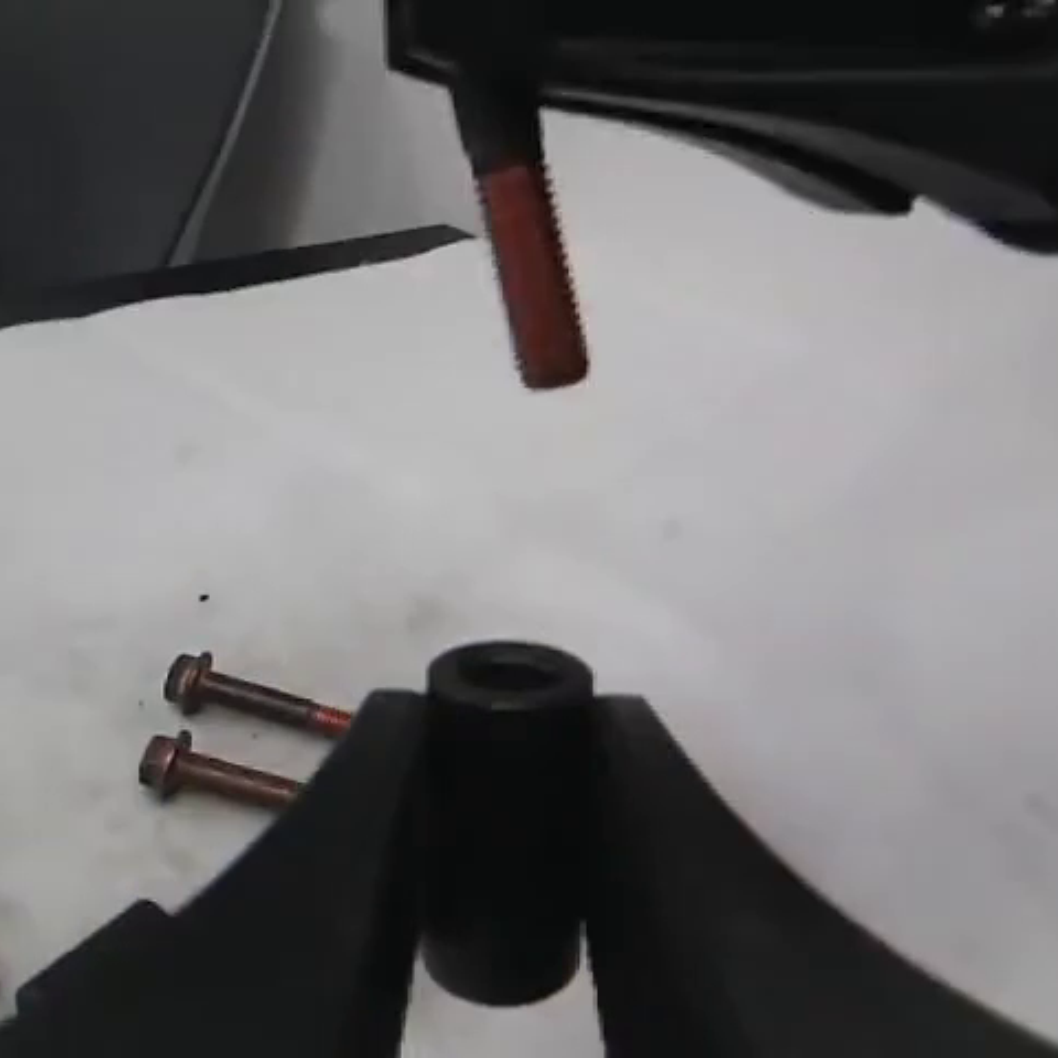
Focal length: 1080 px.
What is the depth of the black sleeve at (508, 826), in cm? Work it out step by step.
Real size ≈ 3.7 cm
Endpoints: (506, 1006), (512, 642)
Size in the image = √((512 − 506)² + (1006 − 642)²) = 364 px
Depth = focal length × real size ÷ size in the image = 1080 × 3.7 ÷ 364 = 11.0 cm
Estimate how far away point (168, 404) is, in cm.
53.1
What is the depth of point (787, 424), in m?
0.633
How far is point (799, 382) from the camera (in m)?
0.695
